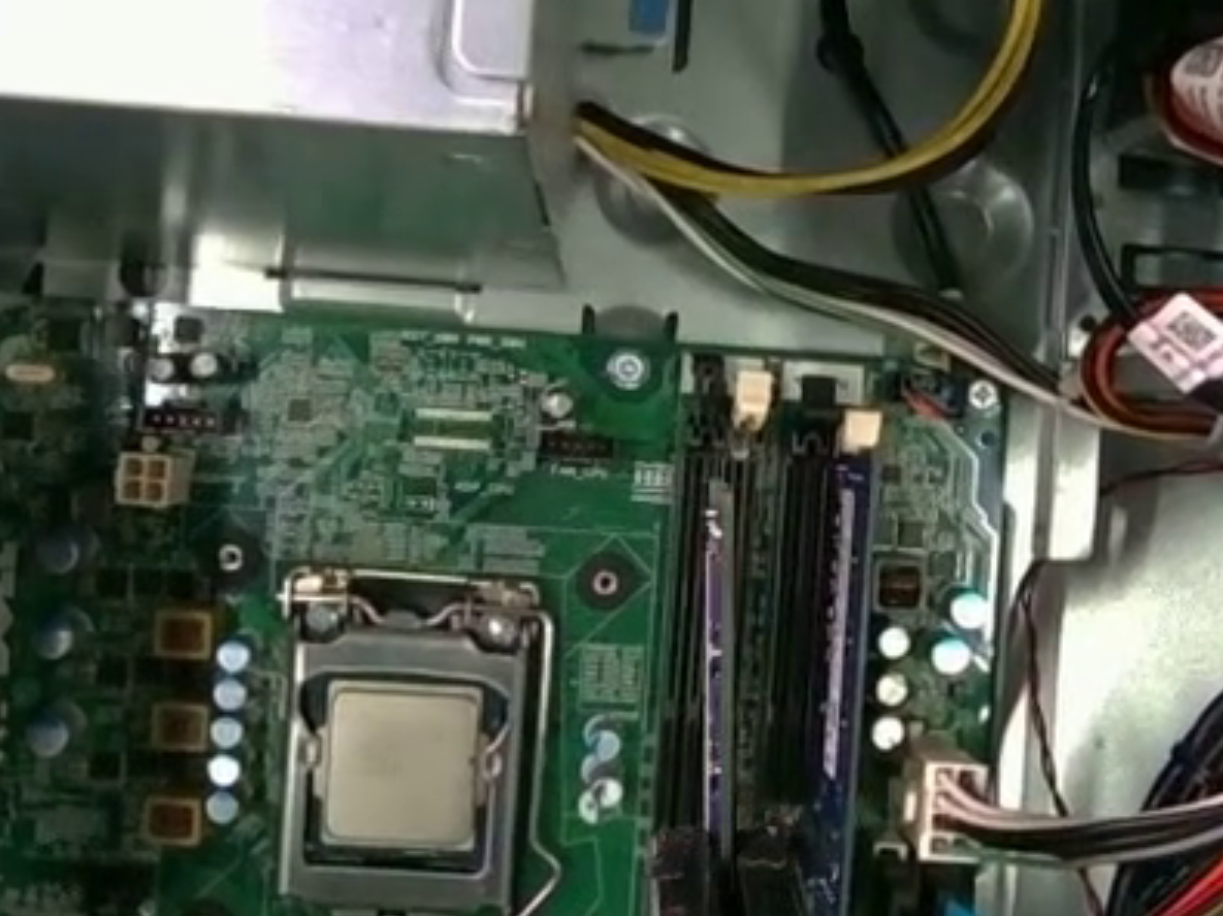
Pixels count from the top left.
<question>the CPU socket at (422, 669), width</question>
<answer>48 mm.</answer>
